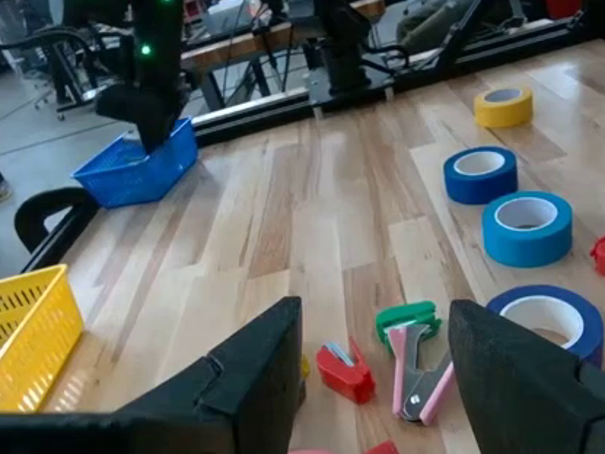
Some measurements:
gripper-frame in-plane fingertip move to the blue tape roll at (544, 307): 10.8 cm right, 6.8 cm down
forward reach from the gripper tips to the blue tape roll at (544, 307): 14.3 cm
